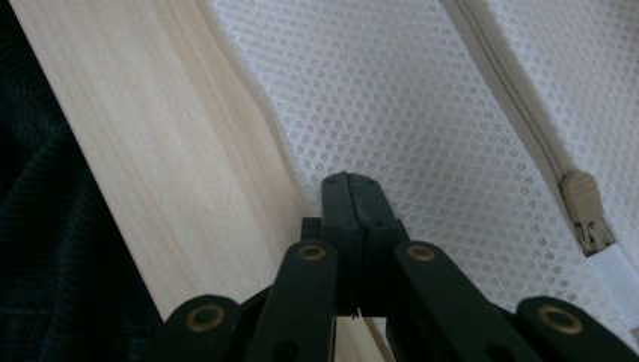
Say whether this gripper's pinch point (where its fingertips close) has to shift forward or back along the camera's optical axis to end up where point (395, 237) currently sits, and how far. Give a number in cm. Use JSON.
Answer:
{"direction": "back", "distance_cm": 4.9}

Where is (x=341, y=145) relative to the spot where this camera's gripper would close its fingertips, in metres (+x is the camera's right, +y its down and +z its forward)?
(-0.002, -0.017, -0.011)

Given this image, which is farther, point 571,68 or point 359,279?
point 571,68

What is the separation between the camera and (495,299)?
0.10 meters

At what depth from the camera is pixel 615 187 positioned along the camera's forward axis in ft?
0.36

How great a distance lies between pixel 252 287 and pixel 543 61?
127mm

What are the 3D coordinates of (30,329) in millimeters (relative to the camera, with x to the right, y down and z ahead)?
(-112, 58, 127)

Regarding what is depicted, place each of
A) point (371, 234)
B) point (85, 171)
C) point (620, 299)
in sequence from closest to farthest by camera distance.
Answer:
point (371, 234), point (620, 299), point (85, 171)

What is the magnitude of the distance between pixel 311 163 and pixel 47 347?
0.389 ft

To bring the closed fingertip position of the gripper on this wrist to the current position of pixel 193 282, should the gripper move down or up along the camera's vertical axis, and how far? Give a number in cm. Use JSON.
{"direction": "down", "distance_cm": 2.7}

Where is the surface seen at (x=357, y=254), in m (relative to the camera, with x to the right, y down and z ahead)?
(0.008, 0.015, 0.065)

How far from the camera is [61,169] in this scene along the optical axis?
131mm

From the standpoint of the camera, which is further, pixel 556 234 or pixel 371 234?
pixel 556 234

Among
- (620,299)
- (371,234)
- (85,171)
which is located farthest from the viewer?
(85,171)

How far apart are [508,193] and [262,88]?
86 mm

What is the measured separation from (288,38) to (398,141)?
0.157ft

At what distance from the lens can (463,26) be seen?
0.374 ft

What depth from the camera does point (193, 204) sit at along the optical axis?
0.365 feet

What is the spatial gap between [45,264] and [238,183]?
94 millimetres

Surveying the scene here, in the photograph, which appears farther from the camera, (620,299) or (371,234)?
(620,299)

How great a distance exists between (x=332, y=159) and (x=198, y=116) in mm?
51

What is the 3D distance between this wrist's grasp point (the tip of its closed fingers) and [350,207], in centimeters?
4.0

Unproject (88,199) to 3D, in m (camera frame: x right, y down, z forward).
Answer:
(-0.094, 0.008, 0.133)

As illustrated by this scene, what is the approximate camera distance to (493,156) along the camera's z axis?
0.329 feet

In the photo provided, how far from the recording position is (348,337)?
0.345ft

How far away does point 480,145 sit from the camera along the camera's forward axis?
10.1cm

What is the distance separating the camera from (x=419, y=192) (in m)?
0.10
